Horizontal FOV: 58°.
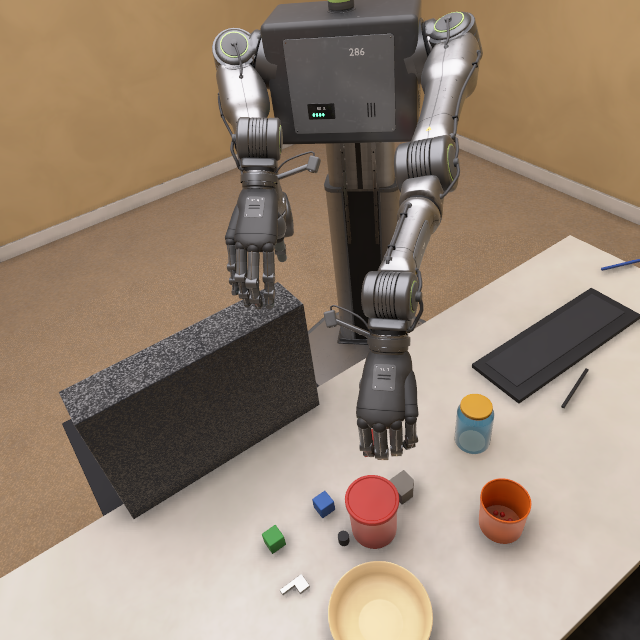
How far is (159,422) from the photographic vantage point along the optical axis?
109.8cm

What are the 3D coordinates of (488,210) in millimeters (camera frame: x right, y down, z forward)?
(970, -631, 3291)

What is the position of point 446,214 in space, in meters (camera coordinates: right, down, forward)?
(0.732, -0.610, 3.305)

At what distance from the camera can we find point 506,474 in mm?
1187

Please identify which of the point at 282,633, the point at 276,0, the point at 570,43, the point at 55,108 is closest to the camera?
the point at 282,633

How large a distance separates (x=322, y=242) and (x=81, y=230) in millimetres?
1565

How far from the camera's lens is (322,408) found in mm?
1366

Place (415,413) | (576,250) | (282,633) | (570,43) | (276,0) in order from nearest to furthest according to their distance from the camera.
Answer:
1. (415,413)
2. (282,633)
3. (576,250)
4. (570,43)
5. (276,0)

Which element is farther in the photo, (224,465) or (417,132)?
(224,465)

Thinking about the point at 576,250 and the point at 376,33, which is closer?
the point at 376,33

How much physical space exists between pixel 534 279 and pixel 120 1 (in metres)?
2.752

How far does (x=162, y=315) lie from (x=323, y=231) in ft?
3.408

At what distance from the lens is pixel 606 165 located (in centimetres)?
305.6

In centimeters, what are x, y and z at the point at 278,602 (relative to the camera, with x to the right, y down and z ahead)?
(-7.6, 51.5, 104.2)

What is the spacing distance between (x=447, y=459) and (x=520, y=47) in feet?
9.104

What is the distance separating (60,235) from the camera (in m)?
3.536

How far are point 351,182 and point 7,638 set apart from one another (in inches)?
55.42

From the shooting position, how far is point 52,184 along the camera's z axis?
11.064ft

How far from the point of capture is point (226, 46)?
135.1 cm

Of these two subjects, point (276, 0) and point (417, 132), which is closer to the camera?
point (417, 132)

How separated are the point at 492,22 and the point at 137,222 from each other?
240.8cm

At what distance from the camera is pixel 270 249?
96.7cm

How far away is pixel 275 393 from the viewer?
4.123 ft
